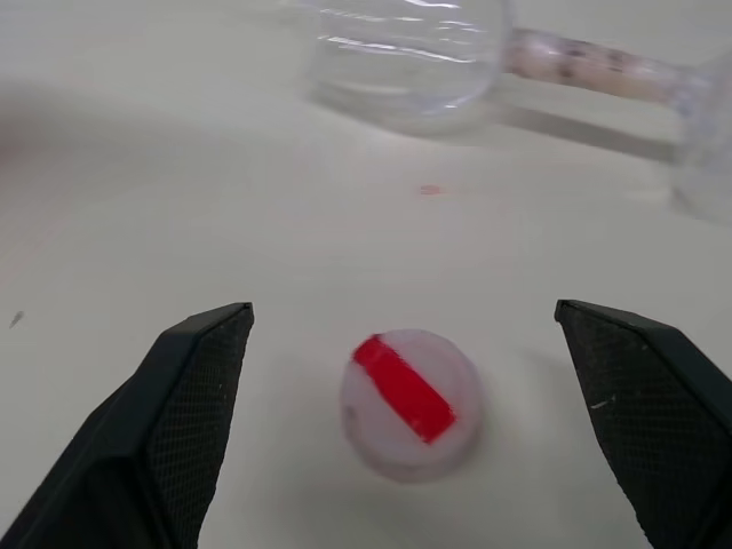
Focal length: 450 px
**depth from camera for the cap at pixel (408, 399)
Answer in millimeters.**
115

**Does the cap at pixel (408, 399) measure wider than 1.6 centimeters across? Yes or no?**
yes

